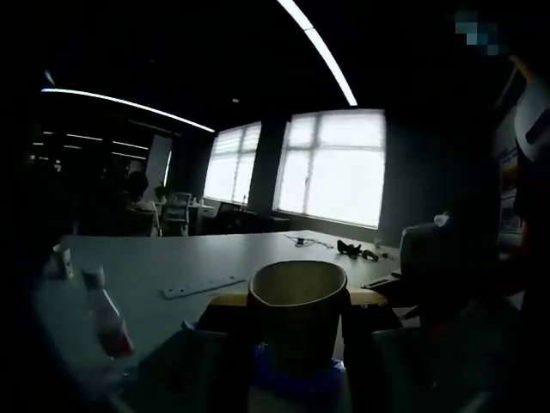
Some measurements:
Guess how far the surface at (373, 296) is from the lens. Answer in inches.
3.4 in from the camera.
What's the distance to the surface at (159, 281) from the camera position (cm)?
I'd say 39.2 cm.
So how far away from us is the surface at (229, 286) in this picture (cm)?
Roughly 50.3 cm.
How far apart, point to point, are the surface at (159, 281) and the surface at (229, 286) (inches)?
About 8.8 in, straight-line.
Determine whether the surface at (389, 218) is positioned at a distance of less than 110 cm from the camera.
No.
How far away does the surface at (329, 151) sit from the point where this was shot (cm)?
Roughly 267.0 cm from the viewpoint.
